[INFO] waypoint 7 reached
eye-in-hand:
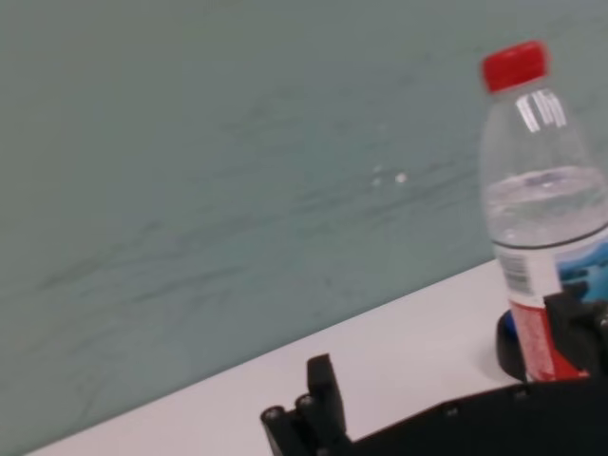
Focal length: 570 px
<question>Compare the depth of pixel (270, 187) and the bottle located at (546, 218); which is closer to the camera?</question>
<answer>the bottle located at (546, 218)</answer>
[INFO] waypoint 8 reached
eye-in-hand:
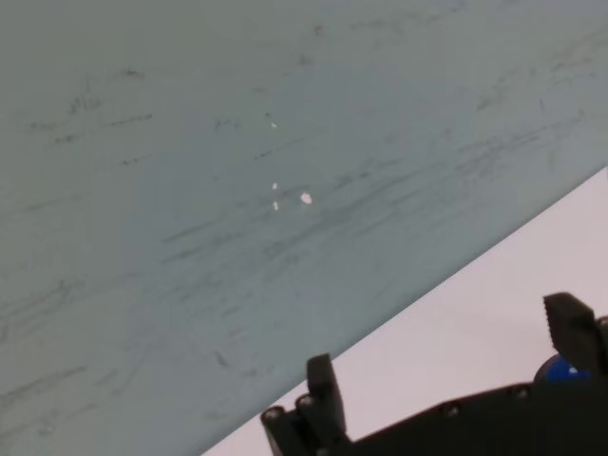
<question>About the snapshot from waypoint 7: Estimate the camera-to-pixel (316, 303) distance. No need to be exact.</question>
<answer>59 cm</answer>
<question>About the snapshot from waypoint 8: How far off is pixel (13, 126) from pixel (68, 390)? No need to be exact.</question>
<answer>15 cm</answer>
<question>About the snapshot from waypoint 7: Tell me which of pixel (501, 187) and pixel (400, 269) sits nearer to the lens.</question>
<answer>pixel (501, 187)</answer>
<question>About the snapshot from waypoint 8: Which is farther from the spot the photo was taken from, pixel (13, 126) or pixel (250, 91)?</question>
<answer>pixel (250, 91)</answer>
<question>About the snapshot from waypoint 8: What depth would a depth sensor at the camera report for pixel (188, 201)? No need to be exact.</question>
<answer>37 cm</answer>
